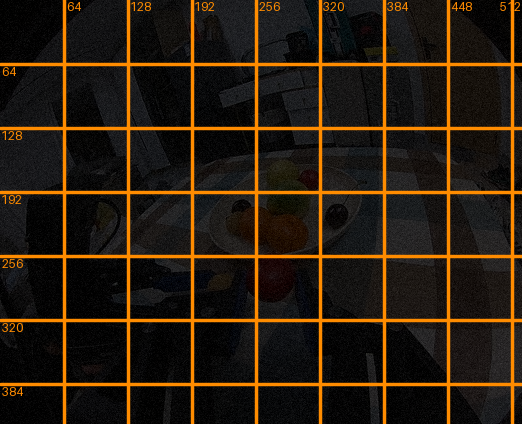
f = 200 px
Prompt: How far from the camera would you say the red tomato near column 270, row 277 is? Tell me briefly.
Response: 11 centimeters from the camera.

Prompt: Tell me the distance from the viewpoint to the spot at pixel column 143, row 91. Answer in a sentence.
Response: The spot at pixel column 143, row 91 sits about 236 centimeters away.

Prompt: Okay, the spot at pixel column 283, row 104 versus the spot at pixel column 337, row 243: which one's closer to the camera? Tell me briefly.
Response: The spot at pixel column 337, row 243, I think.

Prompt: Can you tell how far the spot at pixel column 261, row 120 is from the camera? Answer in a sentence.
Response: I'd say 182 centimeters.

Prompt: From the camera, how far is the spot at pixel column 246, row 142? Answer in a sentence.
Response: The depth is 231 centimeters.

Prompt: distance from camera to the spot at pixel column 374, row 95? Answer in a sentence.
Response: That's 118 centimeters.

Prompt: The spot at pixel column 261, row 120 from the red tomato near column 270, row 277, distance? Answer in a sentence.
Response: I get 203 centimeters.

